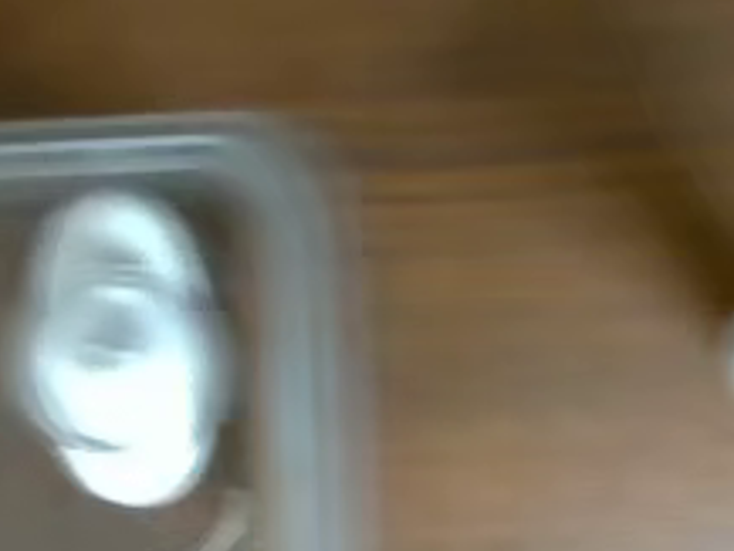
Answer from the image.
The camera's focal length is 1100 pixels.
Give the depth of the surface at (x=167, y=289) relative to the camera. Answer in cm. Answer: Around 20.7 centimetres.
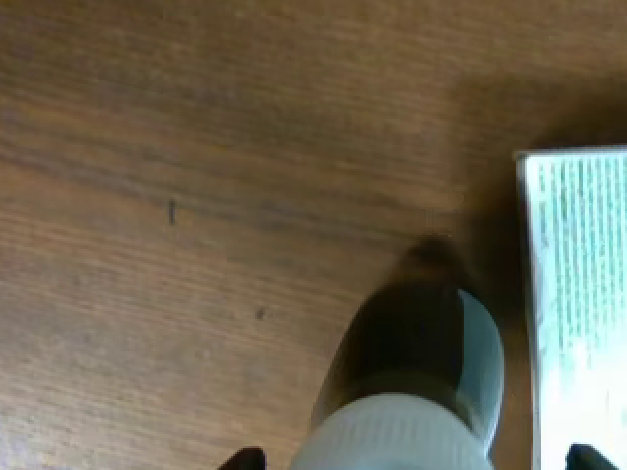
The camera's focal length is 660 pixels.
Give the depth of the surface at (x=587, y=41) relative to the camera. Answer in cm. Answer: Around 17.2 centimetres.
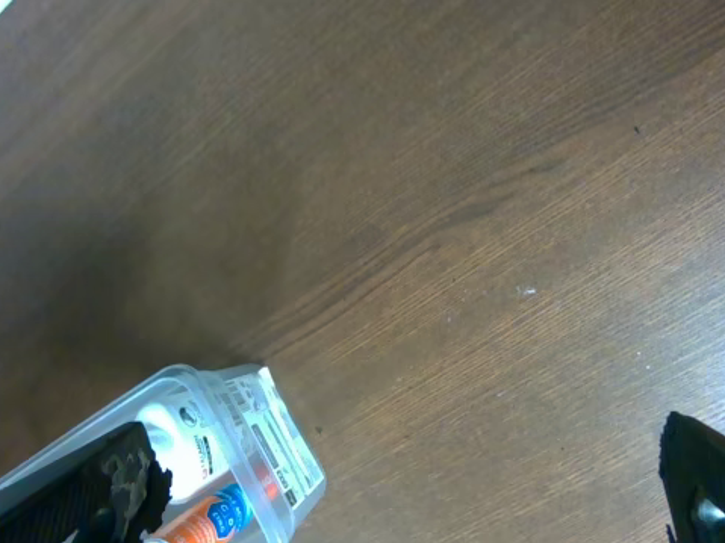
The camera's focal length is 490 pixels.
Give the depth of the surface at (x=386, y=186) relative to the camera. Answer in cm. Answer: Around 35.7 centimetres.
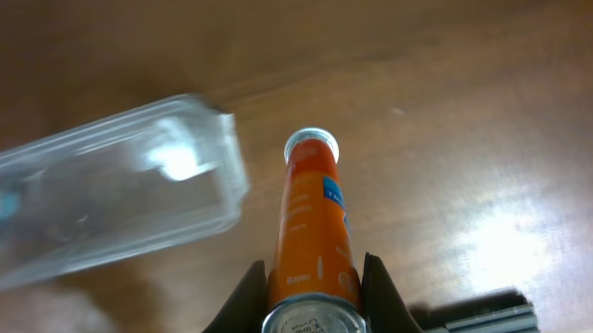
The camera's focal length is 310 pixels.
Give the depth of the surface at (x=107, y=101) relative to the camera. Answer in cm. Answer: Around 39.3 centimetres.
